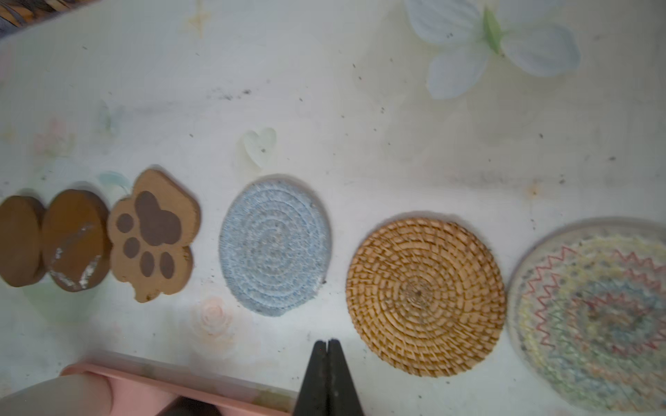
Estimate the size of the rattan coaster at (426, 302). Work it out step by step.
True size ≈ 10.6 cm
Edge pixels: (426, 218), (426, 375)
Apparent size = 375 - 218 = 157 px
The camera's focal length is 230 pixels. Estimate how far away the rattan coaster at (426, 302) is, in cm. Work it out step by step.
Distance = focal length · true size / apparent size = 230 · 10.6 / 157 = 15.5 cm
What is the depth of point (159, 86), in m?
0.241
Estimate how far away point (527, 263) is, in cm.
14.9
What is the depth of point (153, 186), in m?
0.236
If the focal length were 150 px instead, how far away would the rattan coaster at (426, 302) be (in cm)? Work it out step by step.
Distance = focal length · true size / apparent size = 150 · 10.6 / 157 = 10.1 cm
